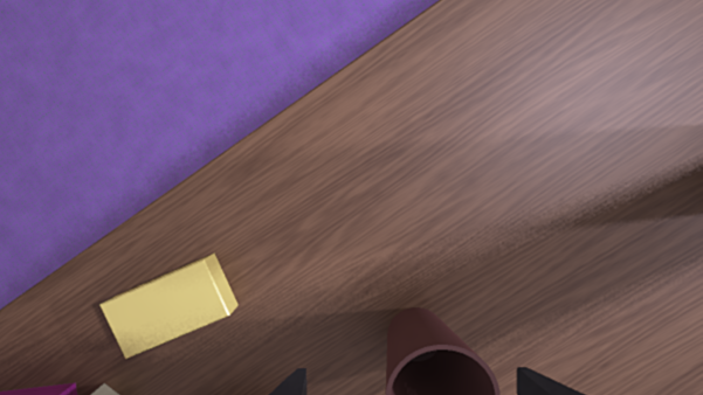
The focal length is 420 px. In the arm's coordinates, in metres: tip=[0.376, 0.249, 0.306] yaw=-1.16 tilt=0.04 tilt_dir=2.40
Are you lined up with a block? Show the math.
Block: at (170, 306)
Where the gripper would land: (375, 259)
Offset right in the image ≈ -0.170 m
Offset up in the image ≈ -0.034 m
Image right, in the arm's axes = (cos(yaw), sin(yaw)) = (cos(-1.16), sin(-1.16)) = (0.399, -0.917)
Image up, in the arm's axes = (-sin(yaw), cos(yaw)) = (0.917, 0.399)
Move = offset right × image right + offset up × image up = -0.170 × (0.399, -0.917) + (-0.034) × (0.917, 0.399) = (-0.099, 0.142) m
New position = tip + move = (0.376, 0.249) + (-0.099, 0.142) = (0.277, 0.391) m
Distance to move = √((-0.099)² + 0.142²) = 0.173 m
Lined up (within 0.02 m)? 0.173 ≥ 0.02, so no
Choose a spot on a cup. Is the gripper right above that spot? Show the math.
Cup: at (436, 378)
Where the gripper would land: (375, 259)
Offset right in the image ≈ 0.047 m
Offset up in the image ≈ -0.089 m
Image right, in the arm's axes = (cos(yaw), sin(yaw)) = (cos(-1.16), sin(-1.16)) = (0.399, -0.917)
Image up, in the arm's axes = (-sin(yaw), cos(yaw)) = (0.917, 0.399)
Move = offset right × image right + offset up × image up = 0.047 × (0.399, -0.917) + (-0.089) × (0.917, 0.399) = (-0.063, -0.079) m
New position = tip + move = (0.376, 0.249) + (-0.063, -0.079) = (0.313, 0.170) m
Distance to move = √((-0.063)² + (-0.079)²) = 0.101 m
Lined up (within 0.02 m)? 0.101 ≥ 0.02, so no
